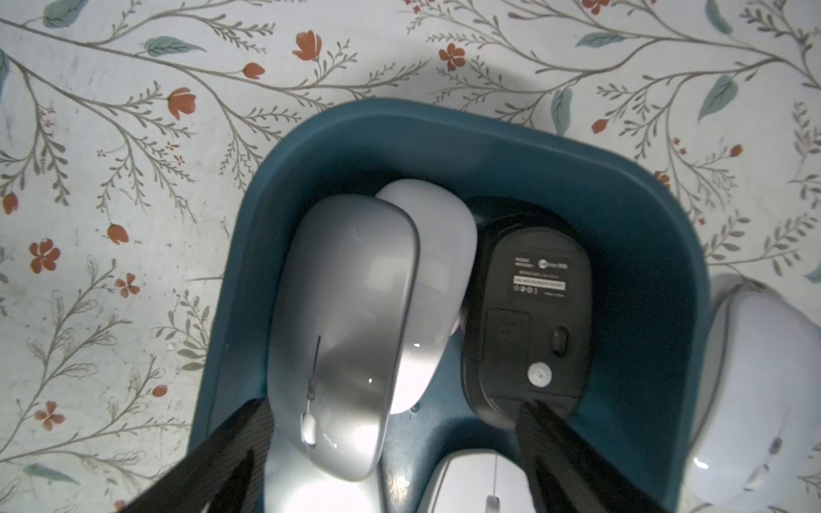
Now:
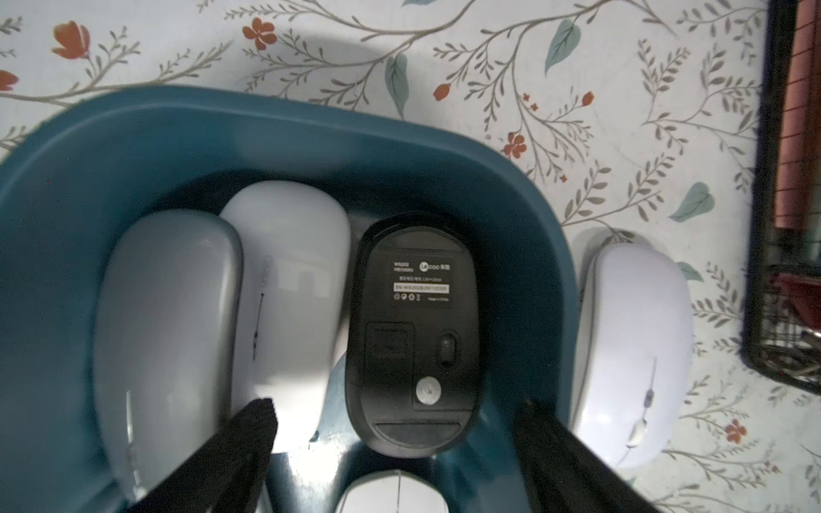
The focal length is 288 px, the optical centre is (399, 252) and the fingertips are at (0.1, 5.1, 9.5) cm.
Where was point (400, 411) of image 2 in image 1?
[512, 388]
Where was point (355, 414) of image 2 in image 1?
[470, 385]
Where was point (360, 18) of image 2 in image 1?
[537, 53]
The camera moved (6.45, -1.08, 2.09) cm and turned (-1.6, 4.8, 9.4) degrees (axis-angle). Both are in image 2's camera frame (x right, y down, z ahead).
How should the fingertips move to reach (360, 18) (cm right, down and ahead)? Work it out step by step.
Match in image 1: (537, 53)
Lens distortion: small
Without the rotation = (537, 53) rotated by (1.6, -4.8, -9.4) degrees = (477, 30)
Parallax in x = 477 − 360 = 117 px
Pixels from centre = 477 − 399 = 78 px
Depth = (focal length × move right − pixels from centre × move ahead) / parallax = (288 × 6.45 − 78 × 2.09) / 117 = (1857.6 − 163.02) / 117 = 1694.58 / 117 = 14.5 cm
Right of the camera ≈ -2.0 cm
Down from the camera ≈ -11.0 cm
From the fingertips = (right, down, depth) − fingertips = (-2.0, -11.0, 14.5) − (0.1, 5.1, 9.5) = (-2.1, -16.1, 5.0) cm
Between the fingers? no
